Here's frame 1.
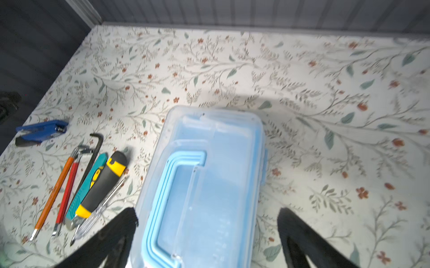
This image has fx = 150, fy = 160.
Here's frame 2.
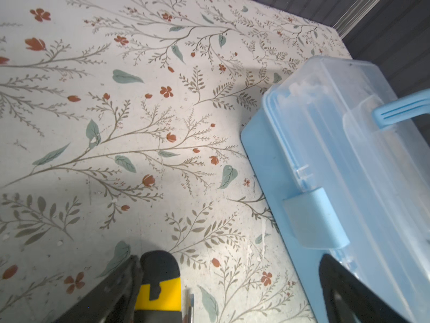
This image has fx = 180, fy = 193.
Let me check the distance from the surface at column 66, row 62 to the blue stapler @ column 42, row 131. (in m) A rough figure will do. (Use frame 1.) 0.33 m
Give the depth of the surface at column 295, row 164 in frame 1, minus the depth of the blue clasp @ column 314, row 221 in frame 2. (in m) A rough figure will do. 0.12 m
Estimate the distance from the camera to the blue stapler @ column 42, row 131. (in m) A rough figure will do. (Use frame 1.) 0.43 m
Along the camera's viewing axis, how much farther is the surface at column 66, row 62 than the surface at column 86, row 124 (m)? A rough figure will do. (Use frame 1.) 0.17 m
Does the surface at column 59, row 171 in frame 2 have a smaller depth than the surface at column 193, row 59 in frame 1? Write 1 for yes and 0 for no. 1
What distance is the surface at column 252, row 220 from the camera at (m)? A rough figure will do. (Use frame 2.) 0.21 m
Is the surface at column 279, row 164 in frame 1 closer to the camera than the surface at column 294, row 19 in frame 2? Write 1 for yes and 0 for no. 1
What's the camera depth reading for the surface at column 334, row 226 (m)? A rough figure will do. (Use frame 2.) 0.14 m
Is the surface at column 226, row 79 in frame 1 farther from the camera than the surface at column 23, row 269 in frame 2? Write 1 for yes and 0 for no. 1
